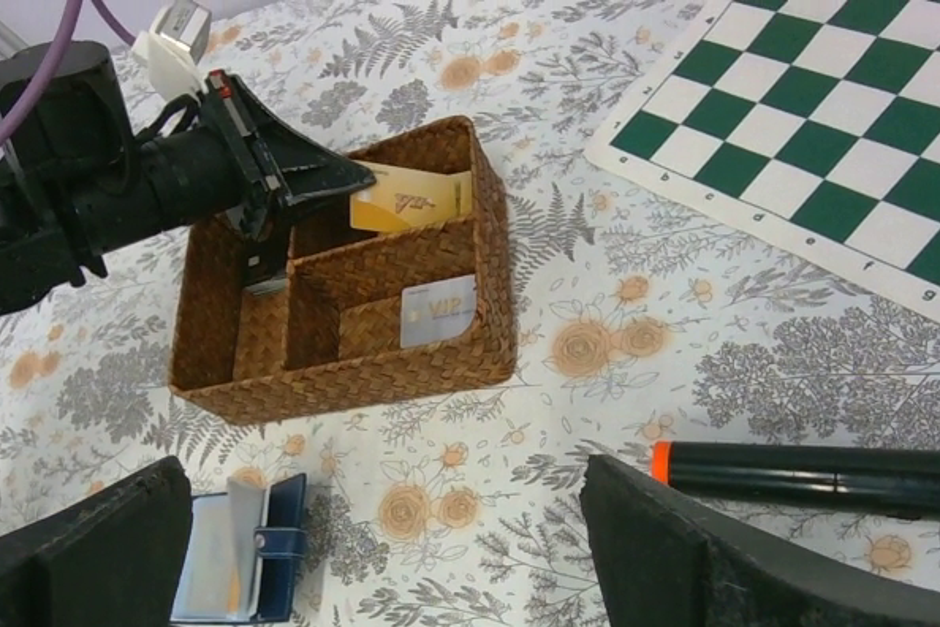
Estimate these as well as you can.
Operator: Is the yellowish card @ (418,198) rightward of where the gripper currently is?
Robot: Yes.
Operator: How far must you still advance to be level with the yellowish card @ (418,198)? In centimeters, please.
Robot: 36.9 centimeters.
